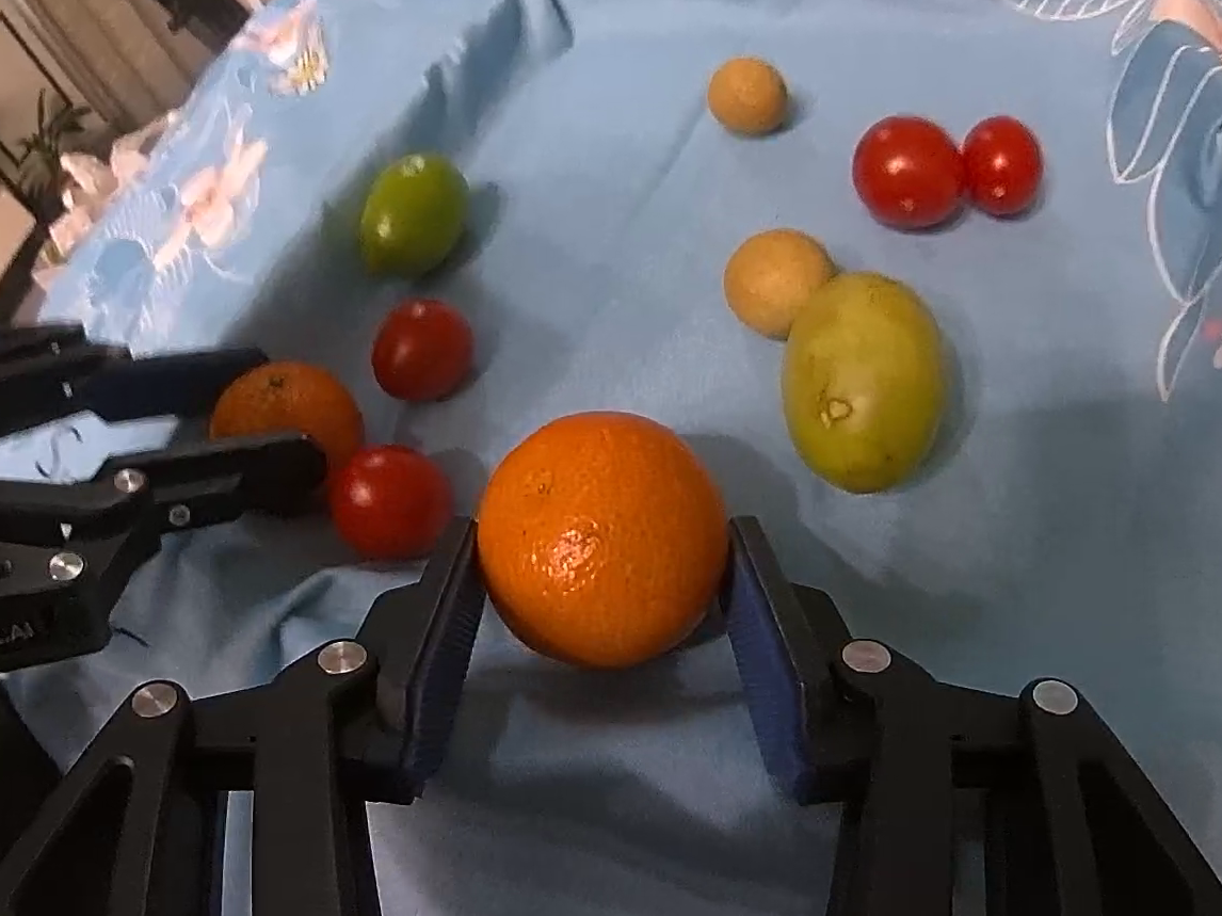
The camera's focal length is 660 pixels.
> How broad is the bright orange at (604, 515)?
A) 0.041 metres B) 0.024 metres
A) 0.041 metres
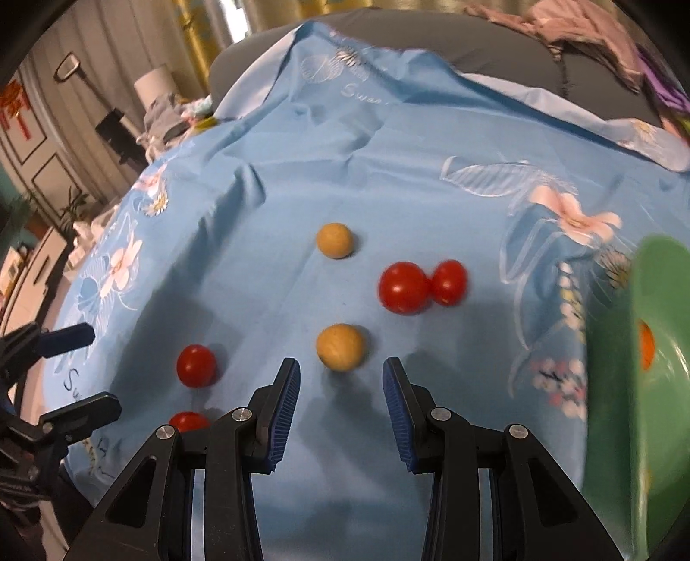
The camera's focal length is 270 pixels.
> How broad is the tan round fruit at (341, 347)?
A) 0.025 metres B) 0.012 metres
A) 0.025 metres
